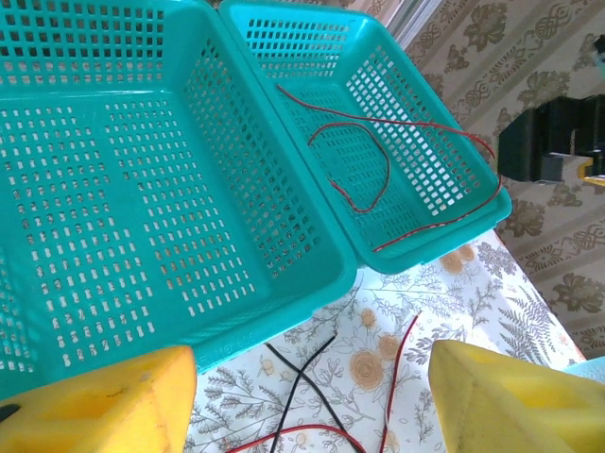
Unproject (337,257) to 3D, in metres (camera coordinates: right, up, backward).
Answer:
(0.026, -0.025, -0.303)

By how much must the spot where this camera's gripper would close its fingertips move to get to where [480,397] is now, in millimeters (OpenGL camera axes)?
(30, 3, 27)

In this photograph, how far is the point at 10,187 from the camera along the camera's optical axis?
1.038ft

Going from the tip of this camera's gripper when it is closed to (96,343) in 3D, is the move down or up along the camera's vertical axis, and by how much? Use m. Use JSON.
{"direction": "down", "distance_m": 0.058}

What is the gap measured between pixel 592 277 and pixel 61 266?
68.5 centimetres

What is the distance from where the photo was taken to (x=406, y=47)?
687 mm

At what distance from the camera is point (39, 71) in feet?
1.159

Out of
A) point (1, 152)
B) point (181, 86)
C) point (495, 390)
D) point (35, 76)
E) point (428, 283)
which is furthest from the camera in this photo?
point (428, 283)

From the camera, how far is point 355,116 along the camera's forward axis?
52.7cm

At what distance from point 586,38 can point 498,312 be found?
0.383 metres

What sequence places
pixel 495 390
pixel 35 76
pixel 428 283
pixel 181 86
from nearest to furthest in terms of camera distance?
pixel 495 390 → pixel 35 76 → pixel 181 86 → pixel 428 283

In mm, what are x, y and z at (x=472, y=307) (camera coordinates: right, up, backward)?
(221, -107, -487)

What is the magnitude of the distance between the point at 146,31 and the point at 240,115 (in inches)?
5.38

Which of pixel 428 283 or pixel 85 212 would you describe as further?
pixel 428 283

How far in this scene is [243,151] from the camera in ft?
1.219

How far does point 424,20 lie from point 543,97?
246 mm

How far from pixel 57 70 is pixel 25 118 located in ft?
0.188

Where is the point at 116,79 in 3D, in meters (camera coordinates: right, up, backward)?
(-0.206, 0.161, -0.398)

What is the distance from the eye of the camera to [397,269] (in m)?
0.320

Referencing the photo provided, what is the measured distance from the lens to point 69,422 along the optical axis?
0.060m

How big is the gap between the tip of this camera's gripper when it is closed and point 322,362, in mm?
288

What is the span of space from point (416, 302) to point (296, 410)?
7.92 inches

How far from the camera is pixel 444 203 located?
0.504m

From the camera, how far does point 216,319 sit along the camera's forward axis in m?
0.337

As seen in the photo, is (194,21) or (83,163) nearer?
(83,163)

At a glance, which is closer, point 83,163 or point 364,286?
point 83,163

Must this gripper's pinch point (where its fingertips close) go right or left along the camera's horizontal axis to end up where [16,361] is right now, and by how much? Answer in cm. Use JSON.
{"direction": "left", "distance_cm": 18.9}
